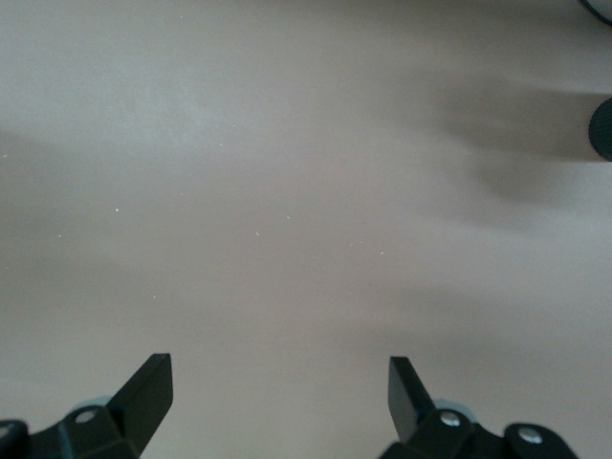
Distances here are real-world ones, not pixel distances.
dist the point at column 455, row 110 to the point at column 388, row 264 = 0.246 m
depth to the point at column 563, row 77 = 0.524 m
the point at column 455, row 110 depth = 0.534 m
